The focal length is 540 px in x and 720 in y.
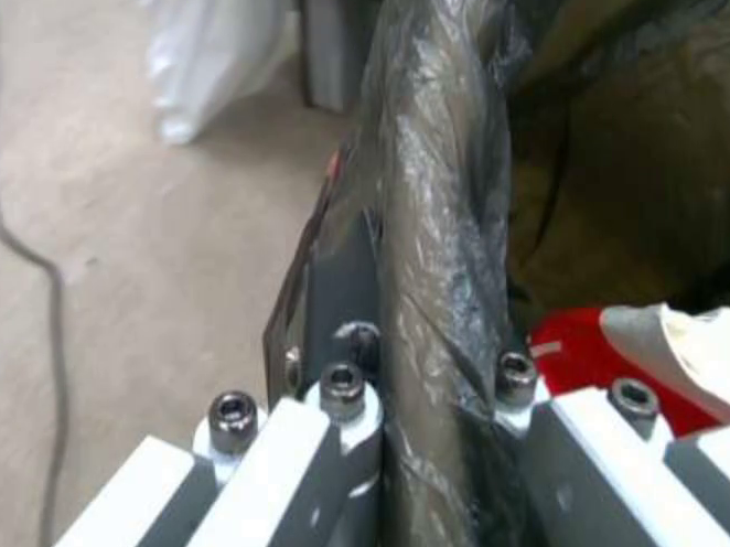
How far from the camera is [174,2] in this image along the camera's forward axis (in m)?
0.67

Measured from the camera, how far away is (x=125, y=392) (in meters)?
0.56

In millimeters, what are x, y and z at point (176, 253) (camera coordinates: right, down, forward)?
(-236, -19, 666)

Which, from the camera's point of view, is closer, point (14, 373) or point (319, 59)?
point (14, 373)

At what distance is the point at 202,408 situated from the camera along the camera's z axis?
555 millimetres

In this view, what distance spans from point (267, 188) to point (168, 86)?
178mm

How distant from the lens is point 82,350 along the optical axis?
1.932 ft

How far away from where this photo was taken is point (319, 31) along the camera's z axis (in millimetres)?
730

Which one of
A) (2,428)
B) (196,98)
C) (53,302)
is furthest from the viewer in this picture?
(196,98)

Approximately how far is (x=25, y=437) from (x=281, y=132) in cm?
44.5

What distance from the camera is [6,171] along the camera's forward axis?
29.32 inches

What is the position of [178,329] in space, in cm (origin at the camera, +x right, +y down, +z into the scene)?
(-21.4, 4.8, 60.7)

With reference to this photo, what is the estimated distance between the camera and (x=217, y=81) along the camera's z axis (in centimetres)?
73.6

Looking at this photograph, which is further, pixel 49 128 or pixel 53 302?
pixel 49 128

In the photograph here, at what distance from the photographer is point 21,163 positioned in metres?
0.75

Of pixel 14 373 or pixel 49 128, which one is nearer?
pixel 14 373

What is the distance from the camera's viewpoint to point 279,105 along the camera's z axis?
2.712 ft

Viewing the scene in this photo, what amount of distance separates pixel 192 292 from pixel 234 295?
52 mm

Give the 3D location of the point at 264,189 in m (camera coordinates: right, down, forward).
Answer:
(-0.136, -0.085, 0.724)

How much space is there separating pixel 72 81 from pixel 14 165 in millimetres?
169

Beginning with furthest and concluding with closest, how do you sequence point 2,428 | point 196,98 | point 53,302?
point 196,98 > point 53,302 > point 2,428

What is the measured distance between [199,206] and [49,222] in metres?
0.20

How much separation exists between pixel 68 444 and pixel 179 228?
244 mm
